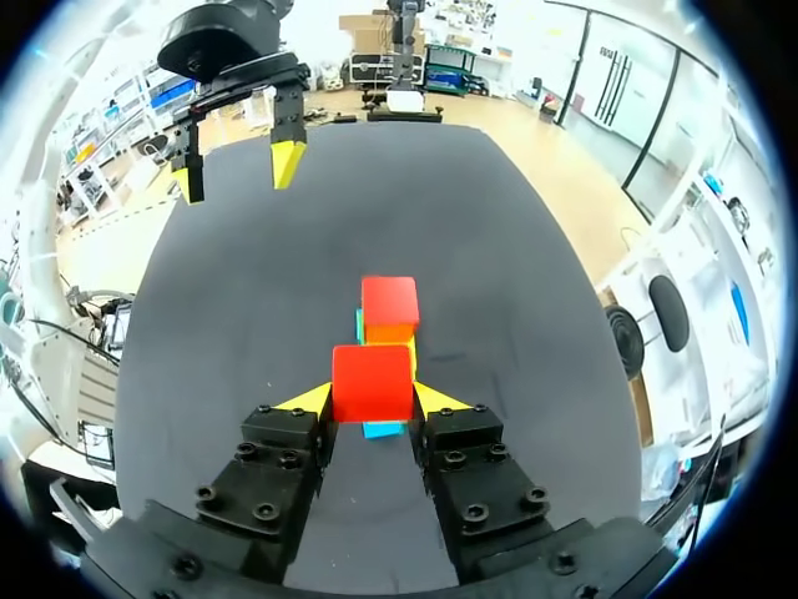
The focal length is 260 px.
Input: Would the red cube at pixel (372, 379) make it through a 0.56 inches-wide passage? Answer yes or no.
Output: No
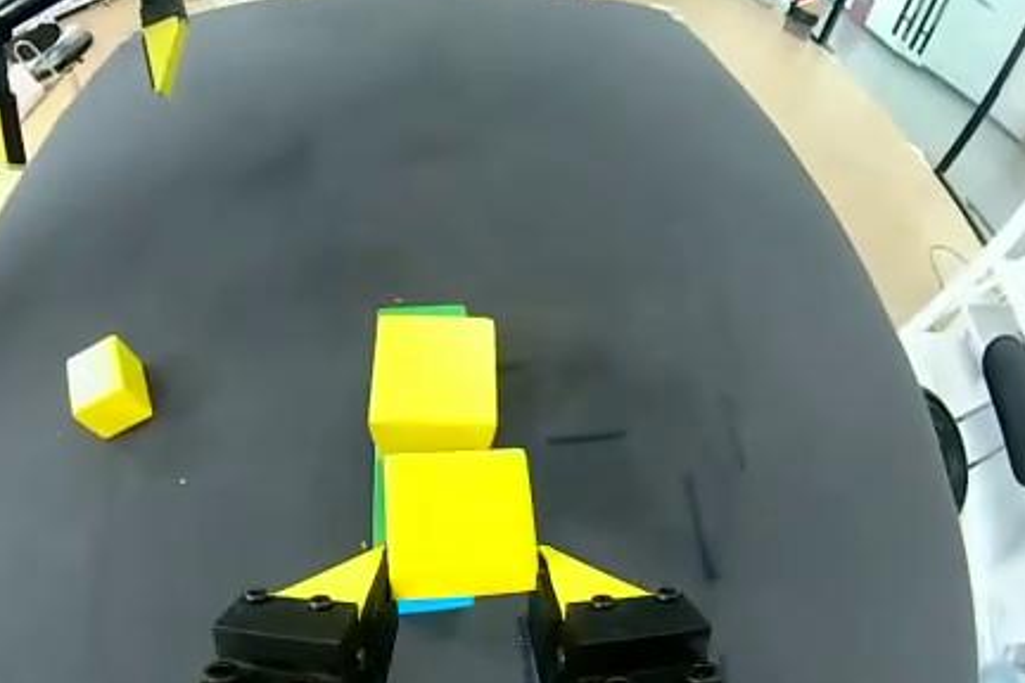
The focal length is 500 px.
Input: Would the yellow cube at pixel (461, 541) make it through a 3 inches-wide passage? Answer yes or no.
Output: Yes
